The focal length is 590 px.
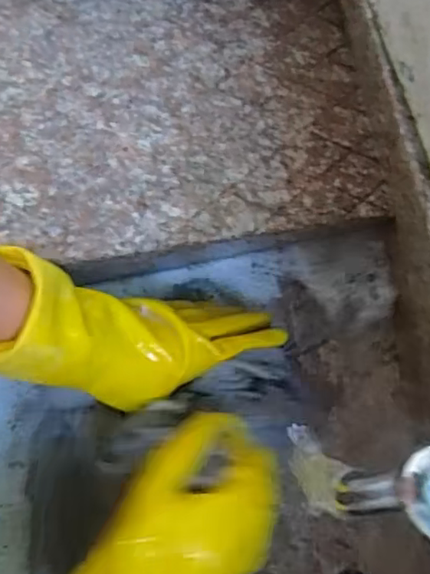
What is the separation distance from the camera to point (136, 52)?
0.52 m

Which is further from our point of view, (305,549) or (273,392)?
(305,549)

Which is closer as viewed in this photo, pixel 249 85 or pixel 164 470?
pixel 164 470

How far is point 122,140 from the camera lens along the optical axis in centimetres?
50.5

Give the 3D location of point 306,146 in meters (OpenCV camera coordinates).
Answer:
(0.085, -0.131, 0.529)

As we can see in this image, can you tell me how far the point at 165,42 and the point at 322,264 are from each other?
0.27 meters

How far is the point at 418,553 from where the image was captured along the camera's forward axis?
0.58 meters

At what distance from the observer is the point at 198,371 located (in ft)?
1.75

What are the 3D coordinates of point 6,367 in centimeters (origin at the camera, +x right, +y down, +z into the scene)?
(-14.1, 5.0, 44.3)

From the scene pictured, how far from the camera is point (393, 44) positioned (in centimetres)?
39.2

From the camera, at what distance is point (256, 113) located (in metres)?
0.53

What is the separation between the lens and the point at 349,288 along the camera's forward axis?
60.2cm

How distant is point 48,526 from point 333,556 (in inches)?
10.32

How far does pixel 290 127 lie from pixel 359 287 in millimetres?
180

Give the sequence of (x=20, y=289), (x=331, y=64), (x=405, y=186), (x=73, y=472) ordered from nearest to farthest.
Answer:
(x=20, y=289), (x=405, y=186), (x=331, y=64), (x=73, y=472)

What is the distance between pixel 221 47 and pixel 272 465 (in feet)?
1.21

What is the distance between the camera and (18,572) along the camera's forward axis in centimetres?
60.7

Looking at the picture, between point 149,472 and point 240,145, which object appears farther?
point 240,145

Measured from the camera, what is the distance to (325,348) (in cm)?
61.7

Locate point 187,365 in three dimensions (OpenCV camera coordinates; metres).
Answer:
(-0.021, 0.062, 0.529)

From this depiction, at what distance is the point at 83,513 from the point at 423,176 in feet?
1.44

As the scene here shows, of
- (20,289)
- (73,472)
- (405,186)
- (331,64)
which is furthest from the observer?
(73,472)

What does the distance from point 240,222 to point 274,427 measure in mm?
169
